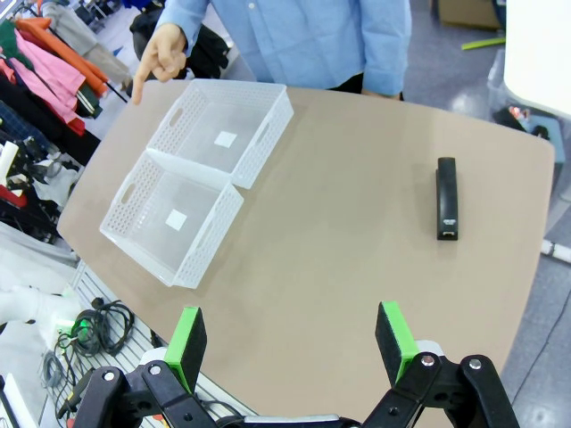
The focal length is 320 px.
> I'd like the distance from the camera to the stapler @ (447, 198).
Roughly 0.420 metres
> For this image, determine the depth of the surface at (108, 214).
Roughly 0.656 metres
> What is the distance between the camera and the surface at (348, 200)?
Roughly 0.527 metres
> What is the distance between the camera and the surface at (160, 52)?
Roughly 0.462 metres
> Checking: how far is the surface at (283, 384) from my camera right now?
Roughly 0.447 metres
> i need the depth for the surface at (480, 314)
Roughly 0.378 metres
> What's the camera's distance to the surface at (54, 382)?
Roughly 0.799 metres
